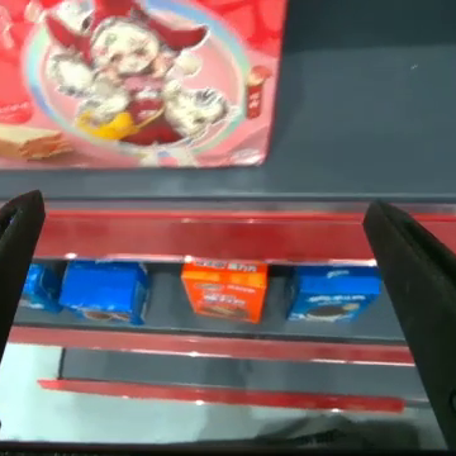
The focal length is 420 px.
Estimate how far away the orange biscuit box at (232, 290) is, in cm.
54.2
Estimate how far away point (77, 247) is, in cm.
29.2
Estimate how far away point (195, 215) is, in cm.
26.3
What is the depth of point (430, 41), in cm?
29.7
